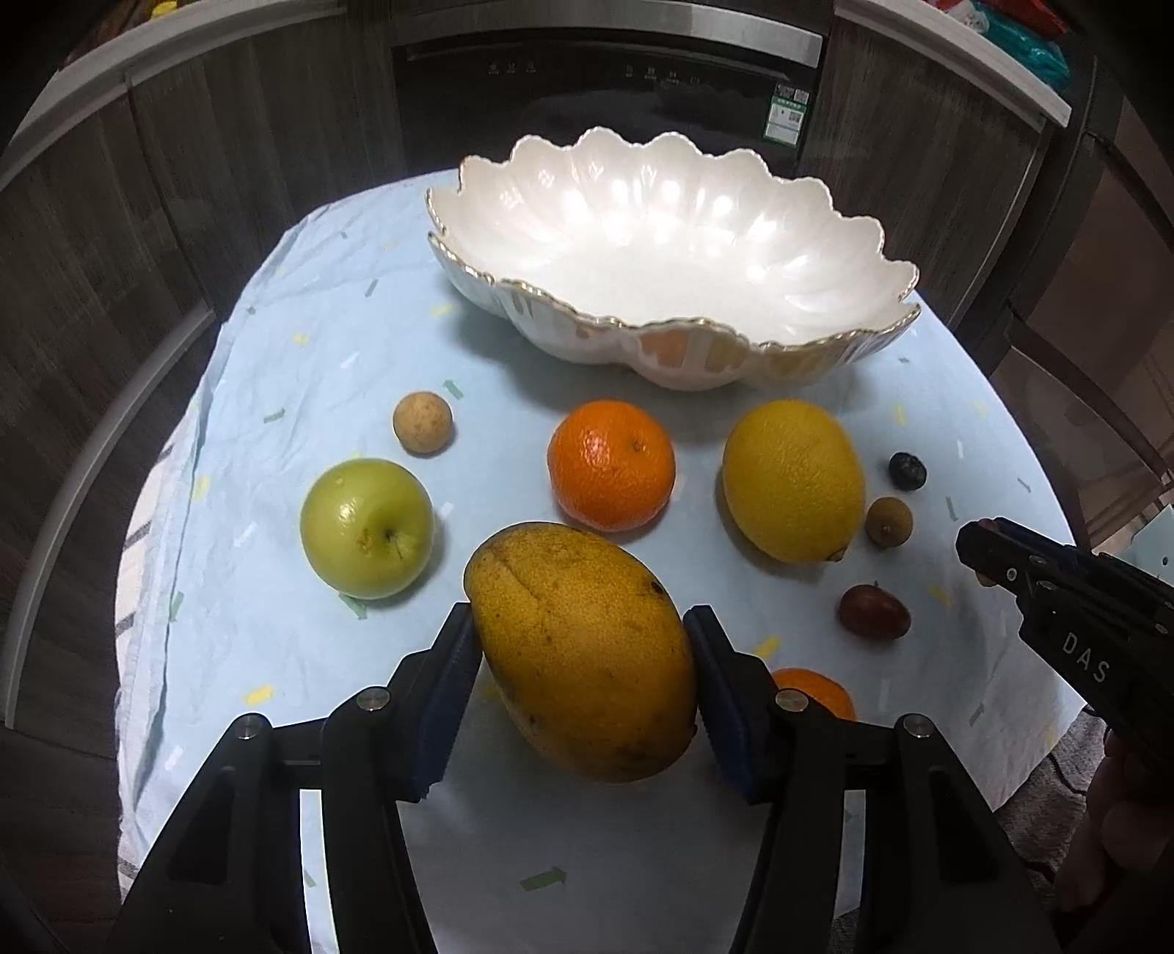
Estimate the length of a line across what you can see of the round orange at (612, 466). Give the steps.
Real size ≈ 4.4 cm
Opposite edges: (547, 466), (675, 466)
Size in the image = 675 - 547 = 128 px
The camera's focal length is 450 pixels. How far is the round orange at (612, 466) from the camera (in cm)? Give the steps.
Depth = focal length * real size / size in the image = 450 * 4.4 / 128 = 15.5 cm
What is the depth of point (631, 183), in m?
0.285
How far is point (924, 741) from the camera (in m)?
0.054
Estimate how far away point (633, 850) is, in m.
0.110
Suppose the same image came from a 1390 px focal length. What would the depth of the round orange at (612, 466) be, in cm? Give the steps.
Depth = focal length * real size / size in the image = 1390 * 4.4 / 128 = 47.8 cm
